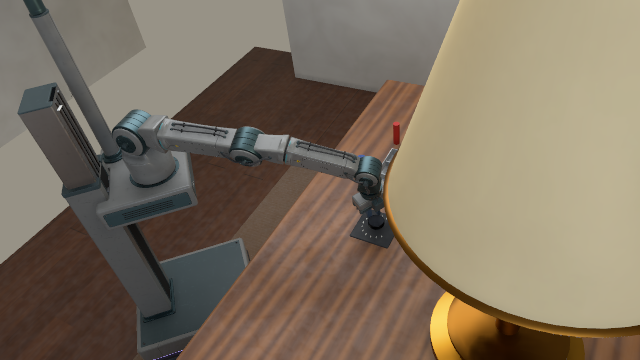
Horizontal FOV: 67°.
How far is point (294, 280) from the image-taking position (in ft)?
4.691

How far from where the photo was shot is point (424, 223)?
758 mm

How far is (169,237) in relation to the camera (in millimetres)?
2642

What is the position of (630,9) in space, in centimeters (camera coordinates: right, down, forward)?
(31.2, -17.1, 48.9)

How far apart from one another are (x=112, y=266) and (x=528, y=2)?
161.6cm

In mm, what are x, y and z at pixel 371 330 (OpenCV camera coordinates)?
(136, 397, 1284)

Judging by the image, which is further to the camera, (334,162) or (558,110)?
(334,162)

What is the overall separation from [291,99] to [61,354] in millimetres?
2120

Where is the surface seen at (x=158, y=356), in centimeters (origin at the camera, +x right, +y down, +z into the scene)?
(-63.7, 69.6, 191.7)

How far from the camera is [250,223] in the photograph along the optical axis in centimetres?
264.1

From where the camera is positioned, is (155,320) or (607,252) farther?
(155,320)

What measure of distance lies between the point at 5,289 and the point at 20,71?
1.727m

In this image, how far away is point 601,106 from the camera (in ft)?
1.758

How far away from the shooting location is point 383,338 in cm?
126.3

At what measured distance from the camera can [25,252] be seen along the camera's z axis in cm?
268.6

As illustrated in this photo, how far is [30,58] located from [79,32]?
1.472ft

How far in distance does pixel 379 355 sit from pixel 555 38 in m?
0.927

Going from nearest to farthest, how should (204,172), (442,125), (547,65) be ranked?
(547,65) → (442,125) → (204,172)

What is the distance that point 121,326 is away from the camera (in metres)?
2.262

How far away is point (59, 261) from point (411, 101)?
2021mm

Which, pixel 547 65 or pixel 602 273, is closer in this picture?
pixel 547 65

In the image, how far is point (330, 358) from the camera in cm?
124.0

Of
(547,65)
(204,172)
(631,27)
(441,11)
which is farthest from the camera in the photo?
(204,172)
